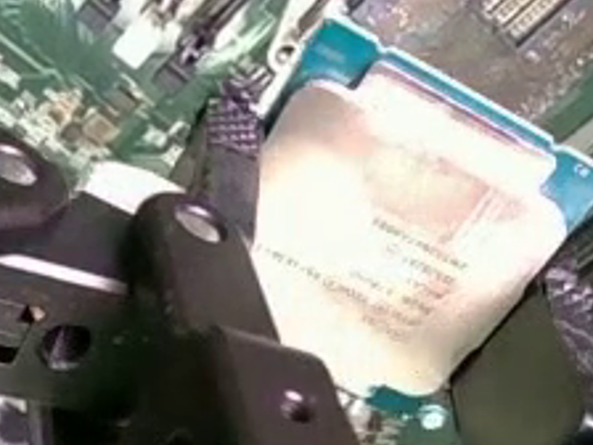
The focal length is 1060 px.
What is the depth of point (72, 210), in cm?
11.2
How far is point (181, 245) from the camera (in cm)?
10.6
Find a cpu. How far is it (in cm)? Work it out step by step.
Position in the image: (432, 205)
Edge pixels: (261, 149), (515, 301)
Apparent size = √((515 − 261)² + (301 − 149)²) = 296 px
Actual size ≈ 4.2 cm
Distance = focal length × actual size / apparent size = 1060 × 4.2 / 296 = 15.0 cm
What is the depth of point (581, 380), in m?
0.134
